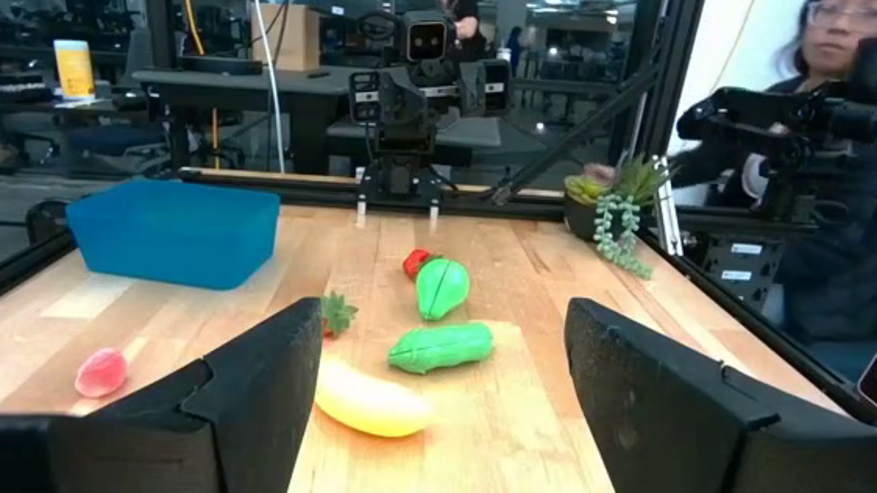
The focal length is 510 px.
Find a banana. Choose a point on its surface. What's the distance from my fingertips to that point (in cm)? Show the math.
Where the fingertips would meet: at (447, 321), depth ~ 11.0 cm
Banana: at (362, 400), depth ~ 32.2 cm
Ahead = object depth - fingertip depth = 32.2 - 11.0 = 21.2 cm
Right of the fingertips ~ -3.4 cm
Down from the fingertips ~ 8.8 cm
Total distance = sqrt(ahead**2 + right**2 + down**2) = sqrt(21.2**2 + (-3.4)**2 + 8.8**2) = 23.2 cm
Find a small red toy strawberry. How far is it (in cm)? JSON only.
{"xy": [339, 312], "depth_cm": 42.8}
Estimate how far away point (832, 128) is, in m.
0.686
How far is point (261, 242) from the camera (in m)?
0.540
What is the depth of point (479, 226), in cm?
72.4
